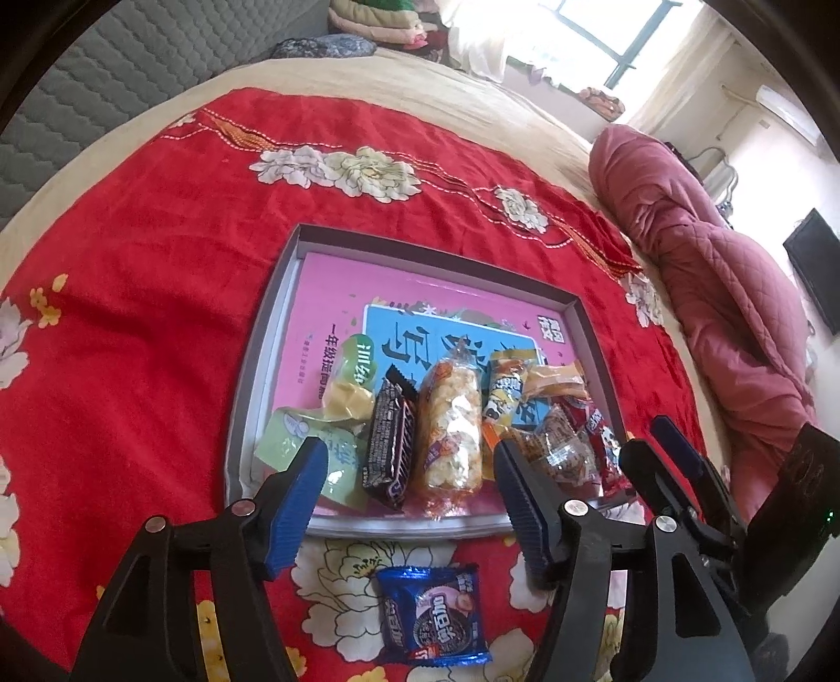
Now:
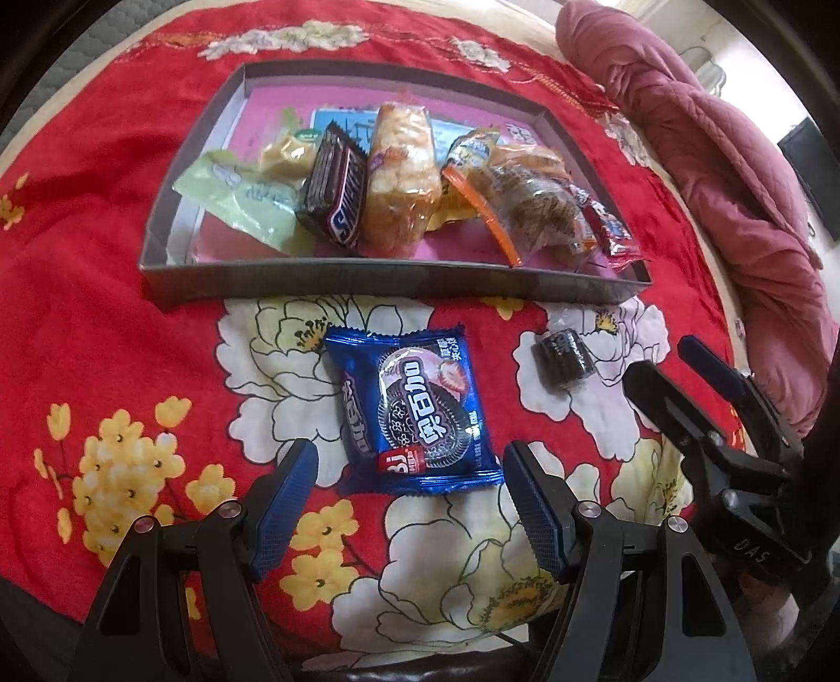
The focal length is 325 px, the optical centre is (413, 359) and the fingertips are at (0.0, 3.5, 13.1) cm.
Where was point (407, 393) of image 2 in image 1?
[433, 615]
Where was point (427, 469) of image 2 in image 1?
[440, 656]
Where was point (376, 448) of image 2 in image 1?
[408, 647]
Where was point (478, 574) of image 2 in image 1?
out of view
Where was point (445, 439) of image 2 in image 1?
[454, 639]
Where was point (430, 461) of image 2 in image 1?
[443, 652]
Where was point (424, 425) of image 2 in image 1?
[441, 632]
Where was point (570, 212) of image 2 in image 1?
[579, 467]
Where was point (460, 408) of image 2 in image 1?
[467, 620]
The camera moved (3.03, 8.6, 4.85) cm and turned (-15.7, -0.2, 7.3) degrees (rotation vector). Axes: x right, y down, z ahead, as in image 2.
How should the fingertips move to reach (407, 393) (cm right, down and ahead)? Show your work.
In image 1: (433, 615)
Lens distortion: too large to triangulate
Depth by eye ≈ 12.8 cm
Right of the camera = (x - centre x) * depth / focal length = (407 - 413) * 12.8 / 325 = -0.2 cm
Down from the camera = (y - centre y) * depth / focal length = (393 - 359) * 12.8 / 325 = 1.3 cm
Offset = (right, down, depth) - fingertips = (-0.2, 1.3, 12.8) - (0.0, 3.5, 13.1) = (-0.2, -2.2, -0.3) cm
Is that point where the fingertips would close? no
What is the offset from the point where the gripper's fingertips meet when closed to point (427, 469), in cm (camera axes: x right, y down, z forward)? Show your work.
In image 1: (440, 656)
Lens distortion: too large to triangulate
Depth by eye ≈ 12.3 cm
Right of the camera ≈ 0.5 cm
Down from the camera ≈ 4.4 cm
Offset = (right, down, depth) - fingertips = (0.5, 4.4, 12.3) - (0.0, 3.5, 13.1) = (0.5, 0.9, -0.8) cm
Is that point where the fingertips would close? yes
